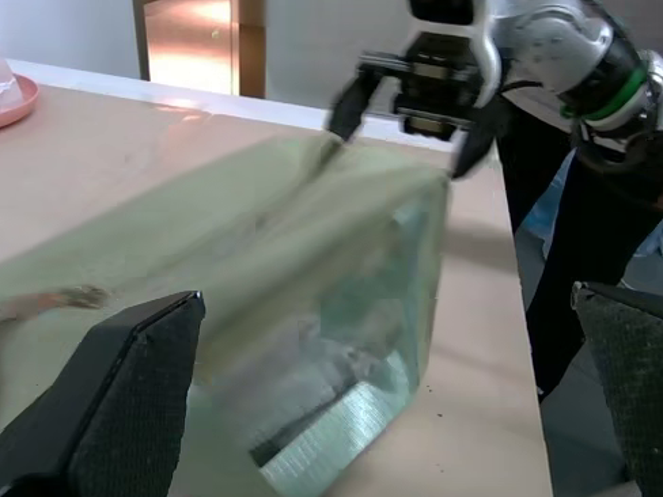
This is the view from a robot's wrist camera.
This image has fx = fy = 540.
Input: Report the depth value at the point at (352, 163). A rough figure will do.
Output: It's roughly 10 inches from the lens.
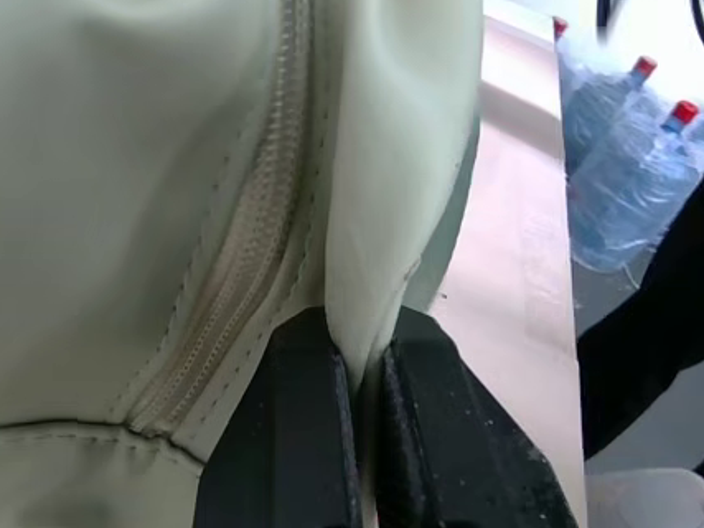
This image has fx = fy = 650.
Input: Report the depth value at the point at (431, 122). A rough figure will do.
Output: It's roughly 3 inches from the lens.
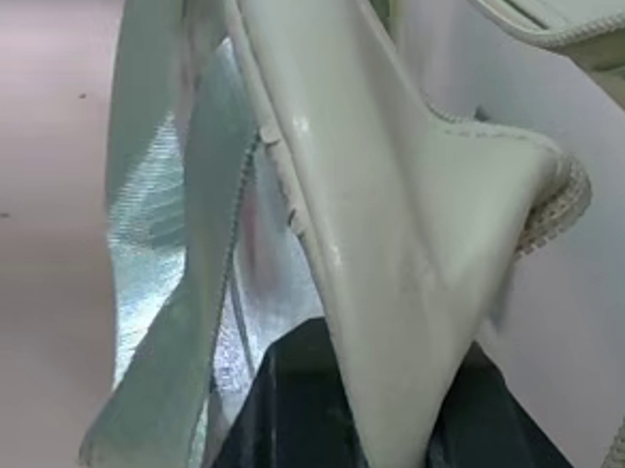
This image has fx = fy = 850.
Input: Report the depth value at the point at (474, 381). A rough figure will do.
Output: It's roughly 3 inches from the lens.
